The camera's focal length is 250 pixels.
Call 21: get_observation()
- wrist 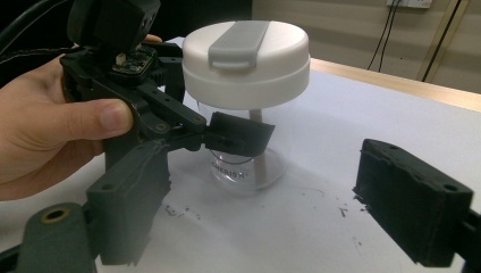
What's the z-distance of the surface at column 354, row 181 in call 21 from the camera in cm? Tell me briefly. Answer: Somewhere near 20.4 cm.
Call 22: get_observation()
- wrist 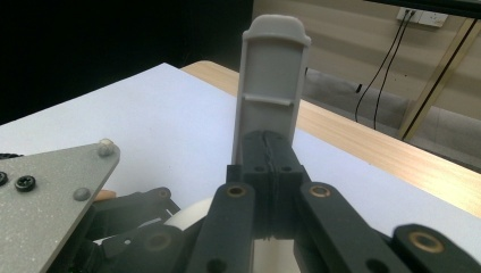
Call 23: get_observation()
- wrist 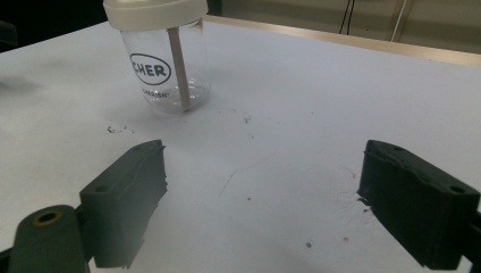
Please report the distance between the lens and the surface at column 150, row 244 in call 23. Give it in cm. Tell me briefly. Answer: 14.7 cm.
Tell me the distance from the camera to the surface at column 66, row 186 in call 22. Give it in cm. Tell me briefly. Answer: Maybe 7.1 cm.
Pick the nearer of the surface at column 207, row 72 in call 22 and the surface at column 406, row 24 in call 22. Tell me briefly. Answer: The surface at column 207, row 72 in call 22, I think.
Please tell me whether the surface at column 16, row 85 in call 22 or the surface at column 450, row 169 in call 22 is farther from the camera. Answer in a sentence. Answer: That's the surface at column 16, row 85 in call 22.
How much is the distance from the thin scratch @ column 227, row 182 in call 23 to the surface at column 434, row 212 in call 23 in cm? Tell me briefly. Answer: 13.0 cm or so.
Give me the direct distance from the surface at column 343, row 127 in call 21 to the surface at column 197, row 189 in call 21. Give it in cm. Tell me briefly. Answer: Roughly 16.7 cm.
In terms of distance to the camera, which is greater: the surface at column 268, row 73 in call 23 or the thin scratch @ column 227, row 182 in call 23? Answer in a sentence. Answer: The more distant is the surface at column 268, row 73 in call 23.
